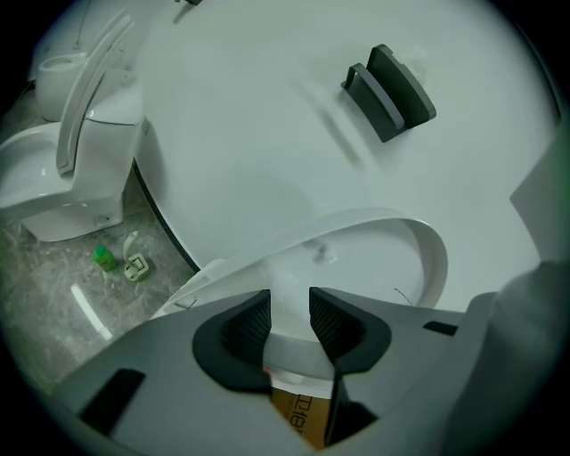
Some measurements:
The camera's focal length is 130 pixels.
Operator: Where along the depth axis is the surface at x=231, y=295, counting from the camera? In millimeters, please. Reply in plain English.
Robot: In camera coordinates, the surface at x=231, y=295 has a depth of 245mm.
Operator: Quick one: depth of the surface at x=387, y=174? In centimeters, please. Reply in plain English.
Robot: Measured from the camera, the surface at x=387, y=174 is 25.5cm away.
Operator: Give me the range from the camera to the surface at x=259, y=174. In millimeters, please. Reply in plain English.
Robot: From where the picture was taken, the surface at x=259, y=174 is about 348mm away.
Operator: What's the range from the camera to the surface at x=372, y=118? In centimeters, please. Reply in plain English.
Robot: The surface at x=372, y=118 has a depth from the camera of 20.8cm.
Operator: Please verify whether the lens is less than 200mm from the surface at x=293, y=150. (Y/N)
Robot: N
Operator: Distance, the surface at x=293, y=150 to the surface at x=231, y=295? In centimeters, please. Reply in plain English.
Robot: The surface at x=293, y=150 and the surface at x=231, y=295 sit about 35.2cm from each other.
